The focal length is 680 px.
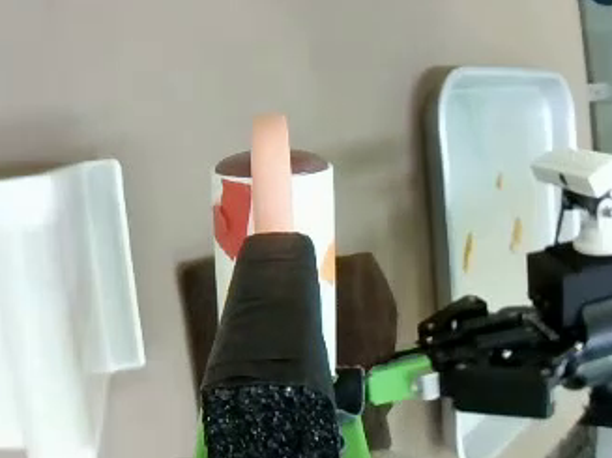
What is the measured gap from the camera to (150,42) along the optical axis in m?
0.344

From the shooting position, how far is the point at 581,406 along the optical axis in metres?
0.895

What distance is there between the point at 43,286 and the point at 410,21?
0.407 meters

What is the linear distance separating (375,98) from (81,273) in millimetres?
299

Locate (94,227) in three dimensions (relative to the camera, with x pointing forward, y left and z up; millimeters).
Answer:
(296, 95, 0)

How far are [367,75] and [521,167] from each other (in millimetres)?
278

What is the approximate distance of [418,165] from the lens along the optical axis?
0.540 meters

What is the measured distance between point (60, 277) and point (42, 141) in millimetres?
110

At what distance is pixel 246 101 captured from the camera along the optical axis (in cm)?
39.8

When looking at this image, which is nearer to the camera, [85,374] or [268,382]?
[268,382]

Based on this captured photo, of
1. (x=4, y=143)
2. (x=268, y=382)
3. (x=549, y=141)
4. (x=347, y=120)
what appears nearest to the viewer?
(x=268, y=382)

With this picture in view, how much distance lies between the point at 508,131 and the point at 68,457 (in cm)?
55.9

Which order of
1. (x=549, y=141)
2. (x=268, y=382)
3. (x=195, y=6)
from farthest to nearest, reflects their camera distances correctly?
(x=549, y=141) → (x=195, y=6) → (x=268, y=382)

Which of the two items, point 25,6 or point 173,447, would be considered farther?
point 173,447

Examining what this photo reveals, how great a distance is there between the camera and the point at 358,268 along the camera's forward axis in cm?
46.8

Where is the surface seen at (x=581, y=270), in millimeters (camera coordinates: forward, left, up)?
(377, -162, -25)

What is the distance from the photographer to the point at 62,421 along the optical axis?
0.220m

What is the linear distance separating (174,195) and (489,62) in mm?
397

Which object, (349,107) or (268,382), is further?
(349,107)

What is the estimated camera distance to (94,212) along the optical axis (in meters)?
0.296

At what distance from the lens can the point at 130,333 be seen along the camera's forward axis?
32.2 centimetres

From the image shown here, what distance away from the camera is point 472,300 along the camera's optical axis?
17.01 inches

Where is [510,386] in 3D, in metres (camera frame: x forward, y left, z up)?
(0.366, -0.116, -0.088)
